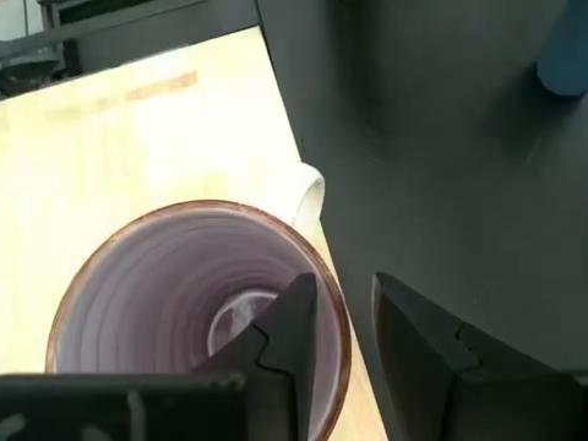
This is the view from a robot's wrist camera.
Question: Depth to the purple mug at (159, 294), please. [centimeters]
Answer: 14.5 cm, roughly.

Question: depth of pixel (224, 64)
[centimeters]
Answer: It's roughly 26.3 cm from the lens.

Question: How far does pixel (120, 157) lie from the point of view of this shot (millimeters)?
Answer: That's 252 mm.

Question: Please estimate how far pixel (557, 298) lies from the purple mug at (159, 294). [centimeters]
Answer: They're about 33.9 cm apart.

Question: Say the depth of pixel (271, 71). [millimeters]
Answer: Looks like 258 mm.

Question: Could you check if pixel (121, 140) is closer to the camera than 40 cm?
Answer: yes

